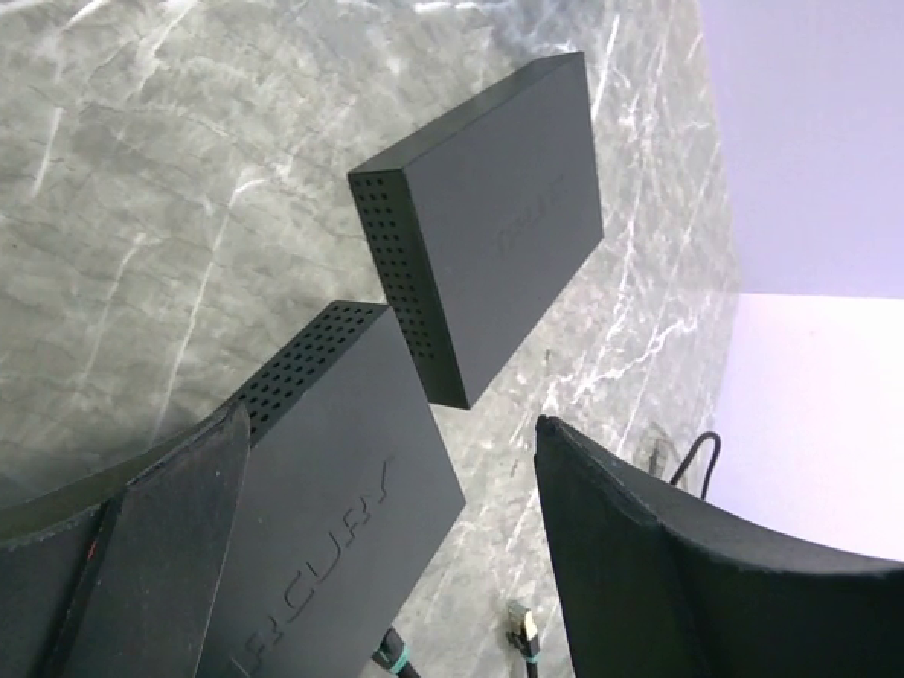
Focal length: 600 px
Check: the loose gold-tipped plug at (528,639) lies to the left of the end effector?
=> no
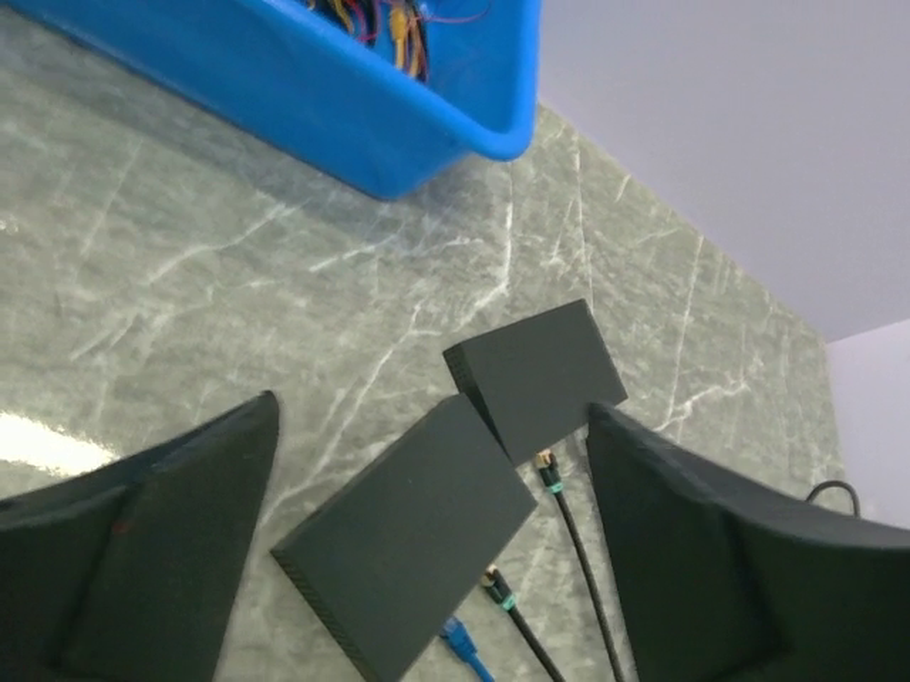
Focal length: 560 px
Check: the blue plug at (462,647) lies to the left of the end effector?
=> no
